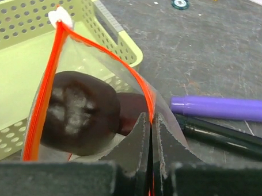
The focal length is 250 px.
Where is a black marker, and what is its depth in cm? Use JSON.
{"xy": [256, 146], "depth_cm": 33.9}
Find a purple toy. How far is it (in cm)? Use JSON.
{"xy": [251, 110], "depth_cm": 37.2}
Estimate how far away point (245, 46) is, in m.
0.493
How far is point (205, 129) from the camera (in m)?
0.349
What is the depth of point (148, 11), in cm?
52.0
